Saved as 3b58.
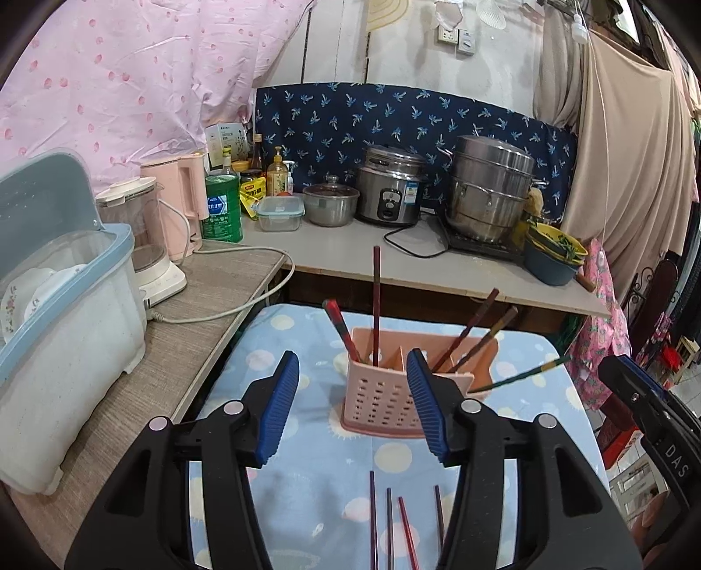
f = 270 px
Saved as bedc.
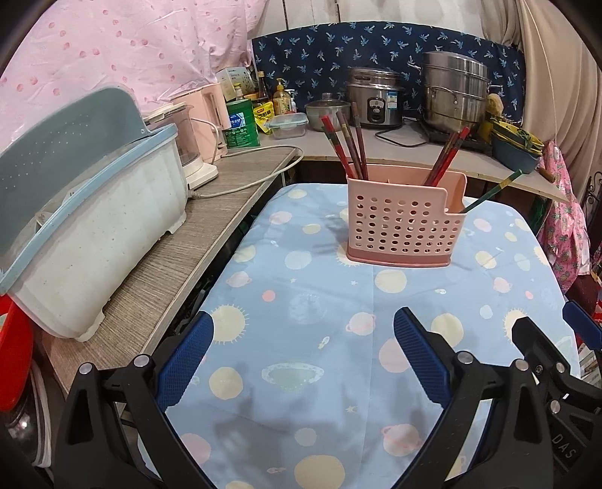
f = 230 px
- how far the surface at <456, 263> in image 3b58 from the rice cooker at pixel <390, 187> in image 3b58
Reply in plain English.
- The surface at <456, 263> in image 3b58 and the rice cooker at pixel <390, 187> in image 3b58 are 31.2 cm apart.
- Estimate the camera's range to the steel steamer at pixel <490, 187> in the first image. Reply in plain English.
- The estimated depth of the steel steamer at pixel <490, 187> in the first image from the camera is 67.8 cm.
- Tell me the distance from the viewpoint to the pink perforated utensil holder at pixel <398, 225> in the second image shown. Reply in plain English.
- The depth at the pink perforated utensil holder at pixel <398, 225> in the second image shown is 30.8 cm.
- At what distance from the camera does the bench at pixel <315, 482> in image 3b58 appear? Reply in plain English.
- Measured from the camera, the bench at pixel <315, 482> in image 3b58 is 26.5 cm away.
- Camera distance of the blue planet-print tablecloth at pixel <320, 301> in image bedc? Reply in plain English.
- From the lens, the blue planet-print tablecloth at pixel <320, 301> in image bedc is about 32.8 cm away.
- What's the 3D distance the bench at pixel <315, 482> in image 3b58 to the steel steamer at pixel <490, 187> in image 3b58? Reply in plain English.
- From the bench at pixel <315, 482> in image 3b58 to the steel steamer at pixel <490, 187> in image 3b58 it is 80.9 cm.
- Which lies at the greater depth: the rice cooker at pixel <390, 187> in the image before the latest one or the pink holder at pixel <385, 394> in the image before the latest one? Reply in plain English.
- When the rice cooker at pixel <390, 187> in the image before the latest one and the pink holder at pixel <385, 394> in the image before the latest one are compared by camera distance, the farther is the rice cooker.
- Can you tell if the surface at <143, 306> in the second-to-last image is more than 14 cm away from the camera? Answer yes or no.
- Yes
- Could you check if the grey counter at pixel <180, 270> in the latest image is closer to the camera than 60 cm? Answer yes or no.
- Yes
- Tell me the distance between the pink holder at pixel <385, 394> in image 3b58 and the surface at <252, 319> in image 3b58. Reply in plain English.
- The actual distance between the pink holder at pixel <385, 394> in image 3b58 and the surface at <252, 319> in image 3b58 is close to 35.2 cm.
